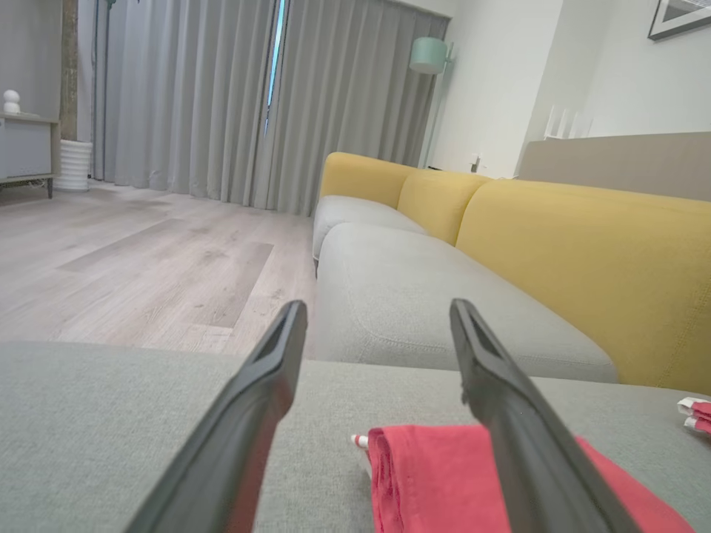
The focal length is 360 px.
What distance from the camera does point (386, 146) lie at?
360.7 centimetres

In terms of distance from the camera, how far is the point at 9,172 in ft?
6.603

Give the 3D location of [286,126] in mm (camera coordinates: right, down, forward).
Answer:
(-645, -1306, 3466)

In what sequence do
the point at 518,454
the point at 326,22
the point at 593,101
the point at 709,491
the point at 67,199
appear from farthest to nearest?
the point at 326,22 > the point at 67,199 > the point at 593,101 > the point at 709,491 > the point at 518,454

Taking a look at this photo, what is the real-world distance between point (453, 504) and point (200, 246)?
2.066 m

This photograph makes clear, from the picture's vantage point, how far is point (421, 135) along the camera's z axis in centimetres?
362.3

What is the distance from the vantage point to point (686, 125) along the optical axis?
4.008ft

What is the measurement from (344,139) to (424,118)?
2.686 ft

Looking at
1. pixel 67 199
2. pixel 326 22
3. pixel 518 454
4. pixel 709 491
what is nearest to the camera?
pixel 518 454

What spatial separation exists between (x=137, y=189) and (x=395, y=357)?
11.435ft

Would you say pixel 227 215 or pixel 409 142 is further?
pixel 409 142

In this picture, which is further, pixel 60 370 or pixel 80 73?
pixel 80 73

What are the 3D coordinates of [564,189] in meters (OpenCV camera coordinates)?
(0.648, -0.239, 1.090)

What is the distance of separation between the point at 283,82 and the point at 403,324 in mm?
3342

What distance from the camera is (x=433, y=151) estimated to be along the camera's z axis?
3218 millimetres

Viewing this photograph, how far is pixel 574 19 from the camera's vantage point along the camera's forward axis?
1661 millimetres

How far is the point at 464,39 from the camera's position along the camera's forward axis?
288.5 centimetres

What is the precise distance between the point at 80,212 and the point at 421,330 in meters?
2.452

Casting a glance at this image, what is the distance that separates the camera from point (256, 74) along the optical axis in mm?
3321

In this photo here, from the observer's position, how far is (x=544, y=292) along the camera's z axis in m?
0.994

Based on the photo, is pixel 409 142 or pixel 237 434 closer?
pixel 237 434

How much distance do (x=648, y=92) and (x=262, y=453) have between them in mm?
1964

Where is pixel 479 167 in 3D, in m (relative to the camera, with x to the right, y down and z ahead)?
(0.775, -0.621, 2.249)
